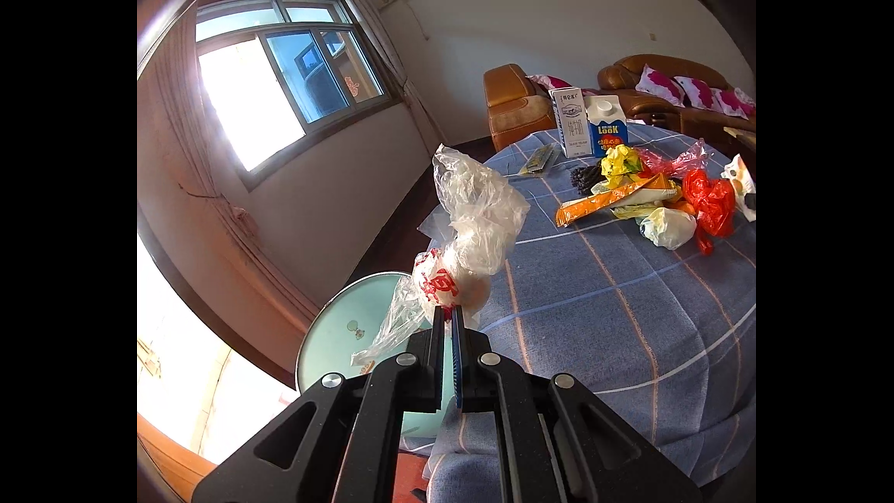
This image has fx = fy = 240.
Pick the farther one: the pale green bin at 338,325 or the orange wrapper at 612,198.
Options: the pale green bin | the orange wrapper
the pale green bin
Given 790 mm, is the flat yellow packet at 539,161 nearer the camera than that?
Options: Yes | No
Yes
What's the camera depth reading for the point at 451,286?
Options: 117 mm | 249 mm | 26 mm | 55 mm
117 mm
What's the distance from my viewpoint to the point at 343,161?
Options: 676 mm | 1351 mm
1351 mm
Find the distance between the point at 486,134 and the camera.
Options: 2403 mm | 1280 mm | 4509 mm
2403 mm
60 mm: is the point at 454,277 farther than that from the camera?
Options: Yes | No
Yes
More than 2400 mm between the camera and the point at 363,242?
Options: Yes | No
No
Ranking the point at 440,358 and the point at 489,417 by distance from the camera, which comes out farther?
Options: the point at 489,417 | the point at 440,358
the point at 489,417
